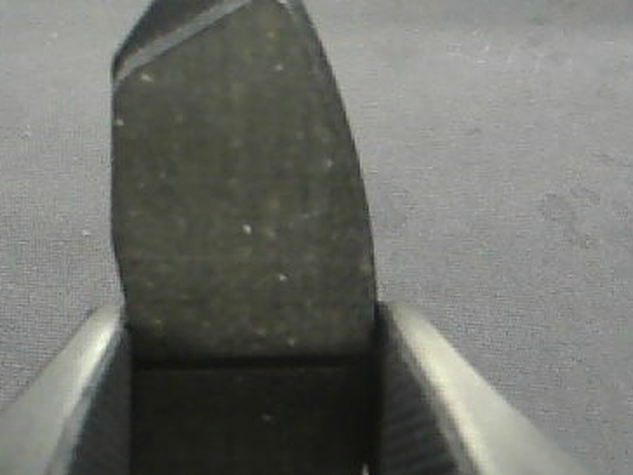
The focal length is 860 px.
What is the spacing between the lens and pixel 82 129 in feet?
1.88

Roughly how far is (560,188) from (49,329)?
0.30m

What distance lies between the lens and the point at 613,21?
2.162ft

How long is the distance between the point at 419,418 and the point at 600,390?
347 millimetres

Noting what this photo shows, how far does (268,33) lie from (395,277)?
0.37 metres

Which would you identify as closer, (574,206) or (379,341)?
(379,341)

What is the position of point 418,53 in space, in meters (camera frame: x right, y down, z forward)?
(0.075, -0.136, 0.633)

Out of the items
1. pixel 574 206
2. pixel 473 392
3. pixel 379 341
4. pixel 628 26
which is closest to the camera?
pixel 473 392

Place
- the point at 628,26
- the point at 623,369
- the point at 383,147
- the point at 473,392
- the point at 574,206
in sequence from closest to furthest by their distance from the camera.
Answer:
the point at 473,392 → the point at 623,369 → the point at 574,206 → the point at 383,147 → the point at 628,26

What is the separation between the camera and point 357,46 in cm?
64.3

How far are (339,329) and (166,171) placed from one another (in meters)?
0.03

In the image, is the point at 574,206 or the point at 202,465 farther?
the point at 574,206

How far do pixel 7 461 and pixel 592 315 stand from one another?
0.41 metres

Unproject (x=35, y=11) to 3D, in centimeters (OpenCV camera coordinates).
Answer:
(-23.5, -18.9, 69.4)

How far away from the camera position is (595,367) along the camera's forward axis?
43.0 cm

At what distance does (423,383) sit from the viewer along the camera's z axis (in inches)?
3.86

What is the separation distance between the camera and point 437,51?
634 millimetres

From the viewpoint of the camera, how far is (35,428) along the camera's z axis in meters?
0.08

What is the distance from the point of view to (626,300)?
1.506 feet

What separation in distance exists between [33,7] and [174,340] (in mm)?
652

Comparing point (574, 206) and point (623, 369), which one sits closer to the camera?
point (623, 369)

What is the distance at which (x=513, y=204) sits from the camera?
51.3cm

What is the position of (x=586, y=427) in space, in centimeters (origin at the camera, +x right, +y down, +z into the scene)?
(12.0, 8.4, 40.7)
